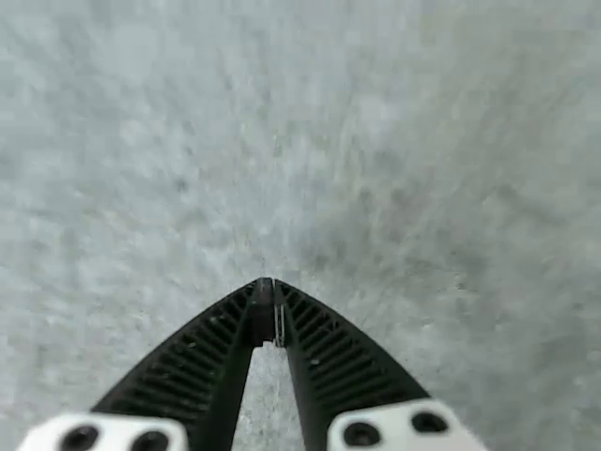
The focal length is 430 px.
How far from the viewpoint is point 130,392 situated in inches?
3.33

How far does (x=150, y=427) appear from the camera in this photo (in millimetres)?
72

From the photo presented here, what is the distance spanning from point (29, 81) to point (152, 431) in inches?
5.34

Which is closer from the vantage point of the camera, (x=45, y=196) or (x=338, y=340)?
(x=338, y=340)

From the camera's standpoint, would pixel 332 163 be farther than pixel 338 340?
Yes

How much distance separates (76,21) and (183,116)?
0.05 meters

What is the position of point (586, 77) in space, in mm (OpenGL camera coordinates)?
(101, 49, -146)

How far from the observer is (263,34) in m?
0.15

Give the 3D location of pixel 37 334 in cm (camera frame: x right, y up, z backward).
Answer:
(-9.2, -4.2, -15.7)

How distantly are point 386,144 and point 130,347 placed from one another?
0.12 metres

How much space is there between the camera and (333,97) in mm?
148

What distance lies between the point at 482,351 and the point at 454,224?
0.153 ft

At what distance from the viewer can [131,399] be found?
0.08 meters

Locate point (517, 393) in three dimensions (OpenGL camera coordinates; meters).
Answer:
(0.081, -0.062, -0.153)

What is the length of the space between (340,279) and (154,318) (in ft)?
0.23

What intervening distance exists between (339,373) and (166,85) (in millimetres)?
113

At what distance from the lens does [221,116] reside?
0.492ft

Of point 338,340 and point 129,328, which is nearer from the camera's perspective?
point 338,340

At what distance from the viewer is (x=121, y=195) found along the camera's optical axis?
153 millimetres

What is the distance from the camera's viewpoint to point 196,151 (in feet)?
0.49

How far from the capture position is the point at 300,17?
5.79 inches
